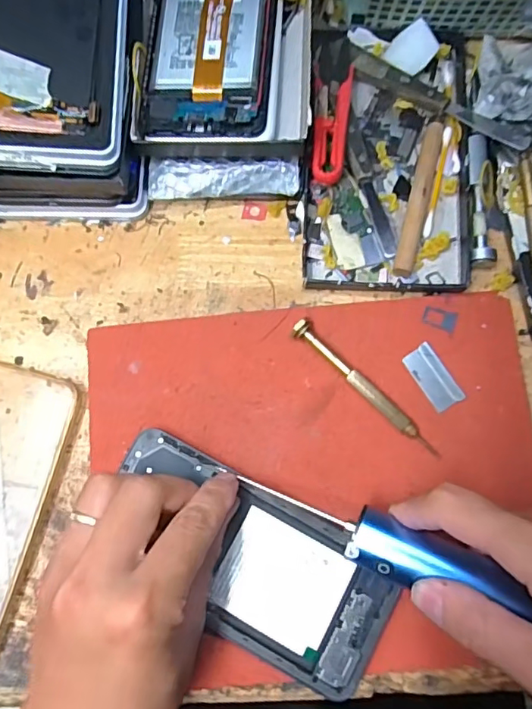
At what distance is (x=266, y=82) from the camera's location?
0.30 metres

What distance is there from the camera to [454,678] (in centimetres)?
28.6

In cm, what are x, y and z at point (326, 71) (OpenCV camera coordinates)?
(3.8, -17.6, 33.3)

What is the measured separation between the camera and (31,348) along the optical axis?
32.6 centimetres

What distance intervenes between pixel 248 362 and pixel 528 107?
0.752 ft

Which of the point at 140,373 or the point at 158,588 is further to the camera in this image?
the point at 140,373

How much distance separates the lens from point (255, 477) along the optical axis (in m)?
0.30

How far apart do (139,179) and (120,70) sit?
5.9cm

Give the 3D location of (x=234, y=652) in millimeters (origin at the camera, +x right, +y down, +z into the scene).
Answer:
(-17, 160, 287)

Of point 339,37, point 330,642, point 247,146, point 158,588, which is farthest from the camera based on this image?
point 339,37

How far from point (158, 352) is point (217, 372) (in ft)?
0.12

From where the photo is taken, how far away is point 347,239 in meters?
0.33

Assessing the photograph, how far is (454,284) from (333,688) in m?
0.23

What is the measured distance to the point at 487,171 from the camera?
1.064 feet

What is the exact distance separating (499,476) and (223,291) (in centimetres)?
19.3

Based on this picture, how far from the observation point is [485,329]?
0.32m

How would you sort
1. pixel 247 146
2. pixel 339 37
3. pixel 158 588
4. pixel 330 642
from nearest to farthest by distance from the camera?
1. pixel 158 588
2. pixel 330 642
3. pixel 247 146
4. pixel 339 37

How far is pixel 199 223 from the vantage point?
1.109 feet

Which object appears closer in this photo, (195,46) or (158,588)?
(158,588)

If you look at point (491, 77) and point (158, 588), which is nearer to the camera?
point (158, 588)

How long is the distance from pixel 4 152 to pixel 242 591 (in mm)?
302

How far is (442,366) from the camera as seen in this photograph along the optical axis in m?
0.31

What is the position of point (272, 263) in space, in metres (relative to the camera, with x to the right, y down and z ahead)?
(0.004, -0.056, 0.332)
